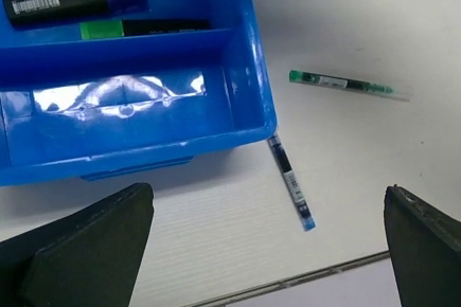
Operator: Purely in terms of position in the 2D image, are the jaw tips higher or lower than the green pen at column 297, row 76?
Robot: Lower.
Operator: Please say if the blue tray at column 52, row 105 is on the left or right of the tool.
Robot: Left.
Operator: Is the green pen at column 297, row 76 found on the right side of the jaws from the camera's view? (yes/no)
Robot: Yes.
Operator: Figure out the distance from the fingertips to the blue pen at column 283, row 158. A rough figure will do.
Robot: 240 mm.
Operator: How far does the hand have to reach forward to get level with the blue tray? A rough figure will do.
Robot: 151 mm.
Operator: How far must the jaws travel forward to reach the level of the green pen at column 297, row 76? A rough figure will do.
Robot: 227 mm.
